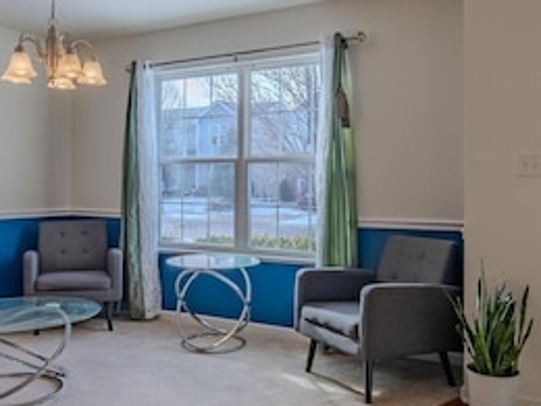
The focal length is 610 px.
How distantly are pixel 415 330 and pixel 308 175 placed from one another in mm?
1541

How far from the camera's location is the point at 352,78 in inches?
167

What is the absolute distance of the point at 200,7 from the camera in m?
4.39

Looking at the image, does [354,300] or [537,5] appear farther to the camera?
[354,300]

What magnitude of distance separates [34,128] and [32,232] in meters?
0.90

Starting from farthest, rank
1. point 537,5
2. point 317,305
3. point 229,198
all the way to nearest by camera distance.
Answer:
point 229,198
point 317,305
point 537,5

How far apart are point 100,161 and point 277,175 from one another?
1743 millimetres

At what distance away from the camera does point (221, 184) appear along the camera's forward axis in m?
4.88

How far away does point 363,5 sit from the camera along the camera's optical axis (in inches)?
165

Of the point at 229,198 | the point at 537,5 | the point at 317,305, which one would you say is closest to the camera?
the point at 537,5

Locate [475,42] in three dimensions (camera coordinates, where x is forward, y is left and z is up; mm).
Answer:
(3235, -1053, 837)

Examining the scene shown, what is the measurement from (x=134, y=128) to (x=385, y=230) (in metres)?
2.20

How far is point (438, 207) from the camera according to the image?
158 inches

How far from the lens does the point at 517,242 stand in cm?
317

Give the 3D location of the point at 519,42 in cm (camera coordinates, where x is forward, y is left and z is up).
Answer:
(313, -123, 81)

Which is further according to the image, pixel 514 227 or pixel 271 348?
pixel 271 348

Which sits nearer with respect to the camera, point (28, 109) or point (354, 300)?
point (354, 300)

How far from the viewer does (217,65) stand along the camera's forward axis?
480cm

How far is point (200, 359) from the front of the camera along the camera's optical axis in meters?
3.90

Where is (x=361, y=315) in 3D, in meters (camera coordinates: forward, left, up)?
(3.27, -0.46, -0.58)

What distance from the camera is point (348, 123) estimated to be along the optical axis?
13.7ft

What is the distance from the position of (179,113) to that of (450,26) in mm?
2255

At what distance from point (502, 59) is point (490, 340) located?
1.40 metres
